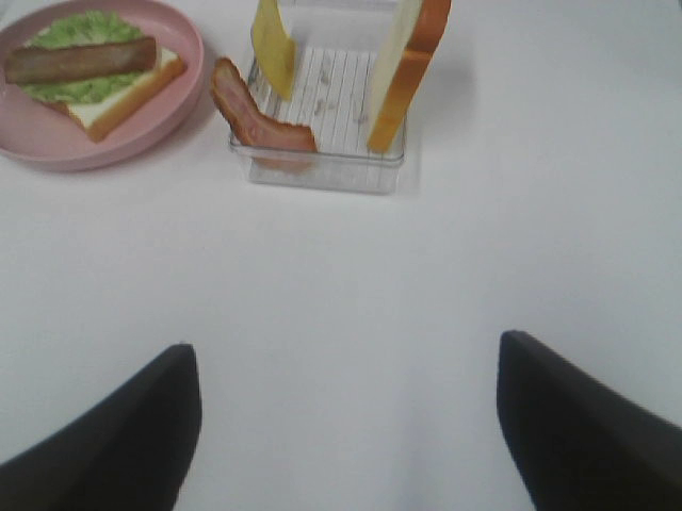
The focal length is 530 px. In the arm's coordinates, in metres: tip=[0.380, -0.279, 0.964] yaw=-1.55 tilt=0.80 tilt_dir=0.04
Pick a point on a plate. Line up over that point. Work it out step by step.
Plate: at (38, 135)
Where the gripper would land: (340, 443)
Gap right in the picture ≈ -0.253 m
Gap up in the picture ≈ 0.247 m
Picture right, in the arm's axes = (cos(yaw), sin(yaw)) = (cos(-1.55), sin(-1.55)) = (0.021, -1.000)
Picture up, in the arm's axes = (-sin(yaw), cos(yaw)) = (1.000, 0.021)
Move = gap right × picture right + gap up × picture up = -0.253 × (0.021, -1.000) + 0.247 × (1.000, 0.021) = (0.242, 0.258) m
New position = tip + move = (0.380, -0.279) + (0.242, 0.258) = (0.622, -0.021) m
Length of the move = √(0.242² + 0.258²) = 0.354 m
Lined up already (within 0.02 m)? 0.354 ≥ 0.02, so no
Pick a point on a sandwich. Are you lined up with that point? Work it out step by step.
Sandwich: at (91, 66)
Where the gripper would land: (340, 443)
Gap right in the picture ≈ -0.213 m
Gap up in the picture ≈ 0.305 m
Picture right, in the arm's axes = (cos(yaw), sin(yaw)) = (cos(-1.55), sin(-1.55)) = (0.021, -1.000)
Picture up, in the arm's axes = (-sin(yaw), cos(yaw)) = (1.000, 0.021)
Move = gap right × picture right + gap up × picture up = -0.213 × (0.021, -1.000) + 0.305 × (1.000, 0.021) = (0.301, 0.219) m
New position = tip + move = (0.380, -0.279) + (0.301, 0.219) = (0.681, -0.060) m
Length of the move = √(0.301² + 0.219²) = 0.372 m
Lined up (within 0.02 m)? 0.372 ≥ 0.02, so no
